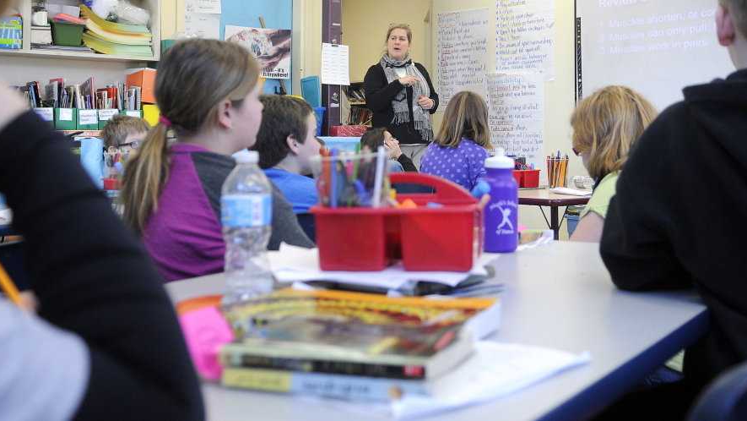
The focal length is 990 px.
To grasp the clear plastic water bottle at x=246, y=230, the gripper must open about 7 centimetres.
Between the plastic storage tray at x=403, y=230 and the purple water bottle at x=500, y=205, the one closer to the camera is the plastic storage tray.
Comparing the clear plastic water bottle at x=246, y=230 and the textbook with colorful cover at x=351, y=340, the one that measures more along its longest axis is the textbook with colorful cover.
Judging true size, the larger of the purple water bottle at x=500, y=205 and the plastic storage tray at x=403, y=230 is the plastic storage tray.
From the plastic storage tray at x=403, y=230 to the textbook with colorful cover at x=351, y=340 it is 36 centimetres.
